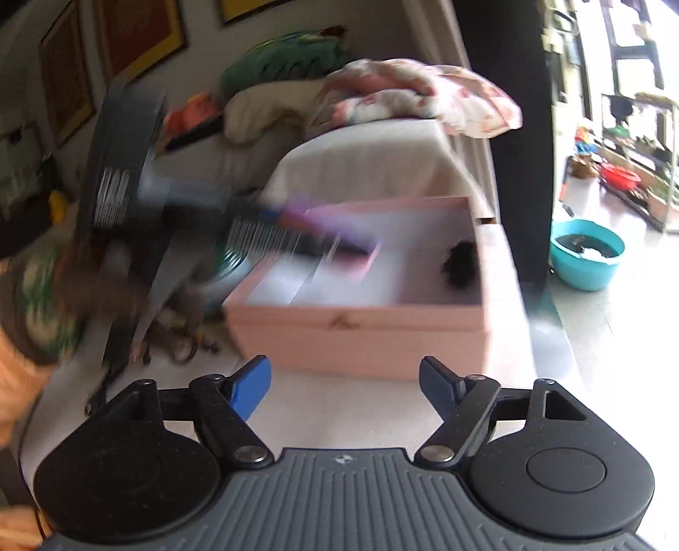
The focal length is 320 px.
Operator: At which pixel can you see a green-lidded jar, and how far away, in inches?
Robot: No green-lidded jar in this image.
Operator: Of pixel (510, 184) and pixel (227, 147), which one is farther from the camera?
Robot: Pixel (227, 147).
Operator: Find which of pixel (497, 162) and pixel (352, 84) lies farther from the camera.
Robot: Pixel (497, 162).
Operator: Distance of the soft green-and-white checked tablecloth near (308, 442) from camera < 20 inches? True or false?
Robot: No soft green-and-white checked tablecloth visible.
